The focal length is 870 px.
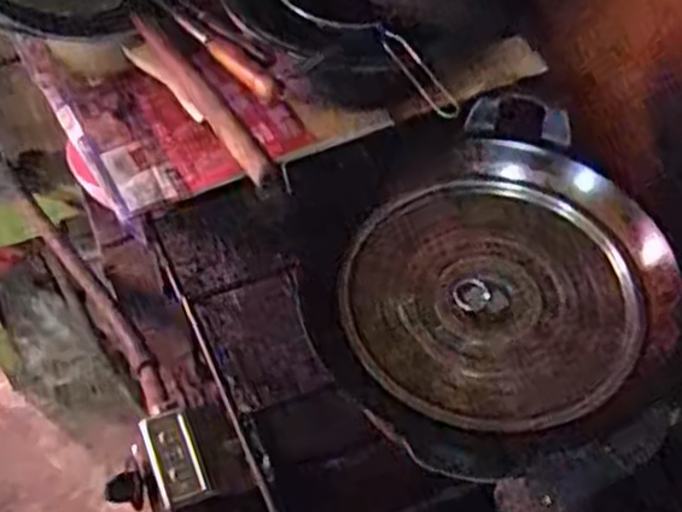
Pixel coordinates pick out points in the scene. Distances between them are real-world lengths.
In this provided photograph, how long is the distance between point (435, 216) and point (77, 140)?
1.279 ft

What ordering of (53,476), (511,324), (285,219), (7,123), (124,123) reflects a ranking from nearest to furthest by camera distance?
(511,324) → (124,123) → (285,219) → (7,123) → (53,476)

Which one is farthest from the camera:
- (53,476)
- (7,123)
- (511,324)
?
(53,476)

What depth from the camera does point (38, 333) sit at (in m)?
1.506

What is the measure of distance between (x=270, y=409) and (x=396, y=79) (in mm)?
367

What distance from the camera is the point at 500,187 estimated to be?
82.3 centimetres

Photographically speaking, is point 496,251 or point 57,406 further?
point 57,406

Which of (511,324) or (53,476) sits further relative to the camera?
(53,476)

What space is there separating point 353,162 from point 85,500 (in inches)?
33.62

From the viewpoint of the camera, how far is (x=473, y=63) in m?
0.963

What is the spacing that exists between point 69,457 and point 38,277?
1.093ft

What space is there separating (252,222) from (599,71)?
1.411 feet

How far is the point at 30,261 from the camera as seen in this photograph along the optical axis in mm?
1413

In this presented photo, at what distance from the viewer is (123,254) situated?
3.371 feet

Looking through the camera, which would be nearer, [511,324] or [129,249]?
[511,324]

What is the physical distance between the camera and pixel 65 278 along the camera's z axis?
1.476 meters

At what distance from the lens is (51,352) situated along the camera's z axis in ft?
5.037

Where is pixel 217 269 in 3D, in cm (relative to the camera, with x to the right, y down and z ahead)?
(-14.7, 1.7, 103.9)

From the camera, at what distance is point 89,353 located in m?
1.541

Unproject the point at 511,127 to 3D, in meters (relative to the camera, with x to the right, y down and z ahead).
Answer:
(0.165, -0.124, 0.839)

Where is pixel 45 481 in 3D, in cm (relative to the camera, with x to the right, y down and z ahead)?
(-51.8, 39.4, 152.2)

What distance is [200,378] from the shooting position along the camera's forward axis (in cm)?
92.8

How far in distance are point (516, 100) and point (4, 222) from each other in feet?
2.395
